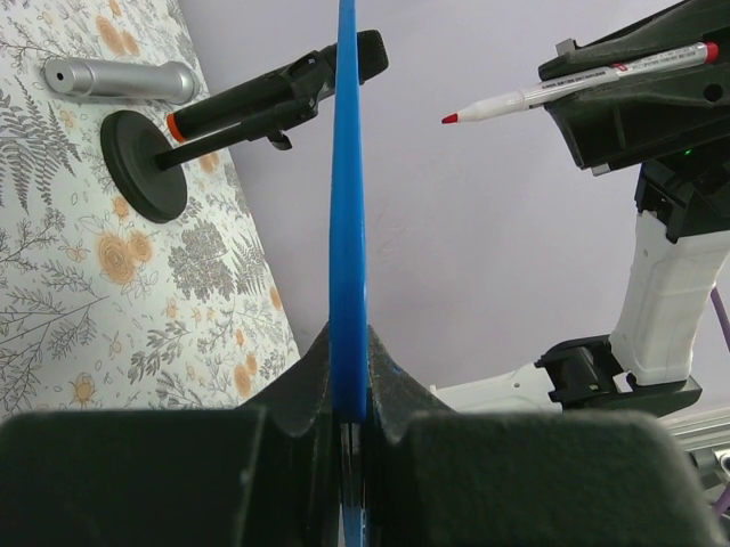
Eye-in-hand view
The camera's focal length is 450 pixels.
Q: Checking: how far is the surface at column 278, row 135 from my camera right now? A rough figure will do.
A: Estimated at 44 cm.
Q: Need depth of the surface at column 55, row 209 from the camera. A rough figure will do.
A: I'd estimate 32 cm.
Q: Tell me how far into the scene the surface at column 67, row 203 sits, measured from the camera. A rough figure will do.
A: Roughly 34 cm from the viewpoint.
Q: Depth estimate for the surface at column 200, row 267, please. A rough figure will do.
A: 52 cm.
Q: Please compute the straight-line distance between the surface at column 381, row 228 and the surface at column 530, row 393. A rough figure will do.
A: roughly 39 cm
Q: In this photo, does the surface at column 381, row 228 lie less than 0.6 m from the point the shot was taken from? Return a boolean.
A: False
